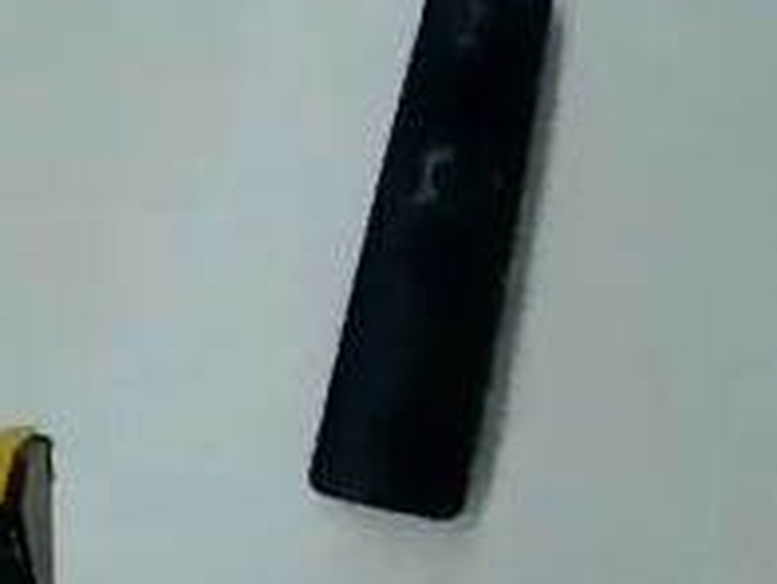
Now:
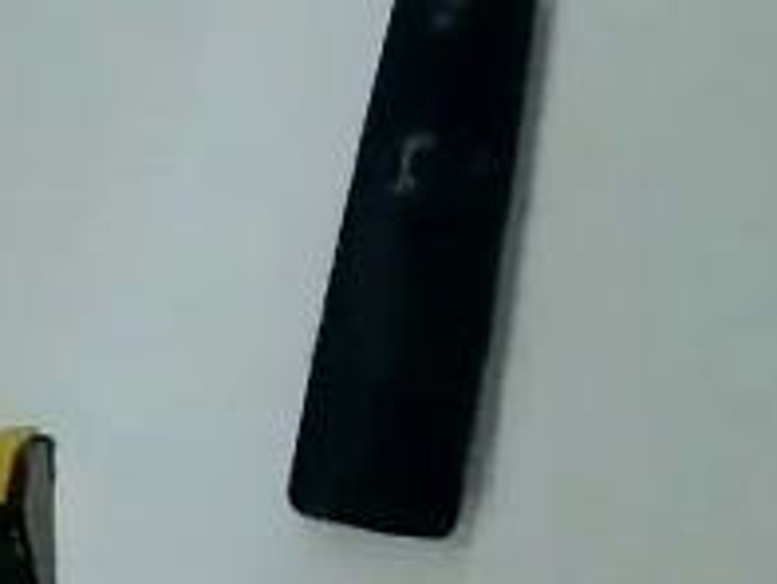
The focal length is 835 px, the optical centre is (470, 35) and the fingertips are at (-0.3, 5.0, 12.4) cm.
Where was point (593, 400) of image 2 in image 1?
[598, 398]
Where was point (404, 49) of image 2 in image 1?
[427, 70]
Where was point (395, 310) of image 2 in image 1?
[414, 311]
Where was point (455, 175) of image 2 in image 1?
[473, 188]
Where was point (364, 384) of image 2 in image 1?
[384, 378]
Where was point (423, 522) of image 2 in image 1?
[434, 505]
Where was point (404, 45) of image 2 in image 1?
[427, 66]
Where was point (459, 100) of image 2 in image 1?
[476, 119]
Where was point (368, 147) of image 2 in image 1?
[392, 160]
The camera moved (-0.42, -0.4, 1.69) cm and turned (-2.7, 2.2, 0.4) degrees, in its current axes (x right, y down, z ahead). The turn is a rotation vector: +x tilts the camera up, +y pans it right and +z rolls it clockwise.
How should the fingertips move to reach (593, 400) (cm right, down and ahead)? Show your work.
In image 1: (598, 398)
Lens distortion: large, but it has little effect on this depth
With the camera's turn undone = (598, 398) rotated by (2.7, -2.2, -0.4) degrees = (566, 350)
Disparity in y = 350 − 400 = -50 px
Pixels from centre = 350 − 35 = 315 px
Depth = (focal length × move down − pixels from centre × move ahead) / disparity = (835 × (-0.4) − 315 × 1.69) / (-50) = (-334 − 532.35) / (-50) = -866.35 / (-50) = 17.3 cm
Right of the camera ≈ 2.7 cm
Down from the camera ≈ 8.2 cm
Offset = (right, down, depth) − fingertips = (2.7, 8.2, 17.3) − (-0.3, 5.0, 12.4) = (3.0, 3.2, 4.9) cm
Between the fingers? no
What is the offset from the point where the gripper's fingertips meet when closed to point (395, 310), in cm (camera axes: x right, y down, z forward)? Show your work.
In image 1: (414, 311)
Lens distortion: small
With the camera's turn undone = (414, 311) rotated by (2.7, -2.2, -0.4) degrees = (384, 269)
Disparity in y = 269 − 310 = -41 px
Pixels from centre = 269 − 35 = 234 px
Depth = (focal length × move down − pixels from centre × move ahead) / disparity = (835 × (-0.4) − 234 × 1.69) / (-41) = (-334 − 395.46) / (-41) = -729.46 / (-41) = 17.8 cm
Right of the camera ≈ -1.7 cm
Down from the camera ≈ 6.1 cm
Offset = (right, down, depth) − fingertips = (-1.7, 6.1, 17.8) − (-0.3, 5.0, 12.4) = (-1.4, 1.1, 5.4) cm
Between the fingers? no
